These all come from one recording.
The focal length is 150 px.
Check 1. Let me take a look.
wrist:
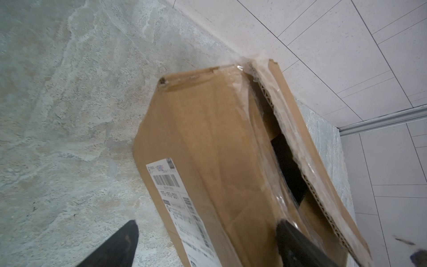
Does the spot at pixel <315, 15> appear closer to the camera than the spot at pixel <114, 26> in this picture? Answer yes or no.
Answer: No
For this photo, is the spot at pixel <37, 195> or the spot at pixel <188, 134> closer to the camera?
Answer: The spot at pixel <188, 134>
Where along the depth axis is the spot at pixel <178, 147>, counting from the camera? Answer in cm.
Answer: 8 cm
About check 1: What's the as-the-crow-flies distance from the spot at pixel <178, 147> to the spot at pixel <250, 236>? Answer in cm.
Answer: 6 cm
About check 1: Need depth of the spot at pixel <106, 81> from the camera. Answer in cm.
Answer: 21 cm
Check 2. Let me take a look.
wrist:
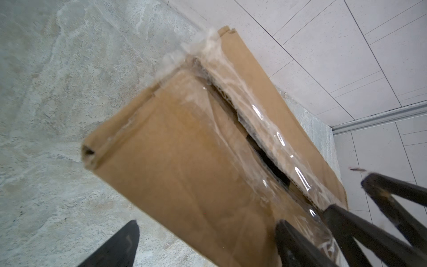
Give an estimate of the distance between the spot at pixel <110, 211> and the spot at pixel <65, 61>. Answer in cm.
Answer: 18 cm
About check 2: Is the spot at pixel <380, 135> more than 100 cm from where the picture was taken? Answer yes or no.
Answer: No
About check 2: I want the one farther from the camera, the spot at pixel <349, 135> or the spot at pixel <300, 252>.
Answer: The spot at pixel <349, 135>
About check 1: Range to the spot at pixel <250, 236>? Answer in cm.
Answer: 8 cm
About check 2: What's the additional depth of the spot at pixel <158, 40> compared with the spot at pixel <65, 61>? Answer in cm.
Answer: 8 cm
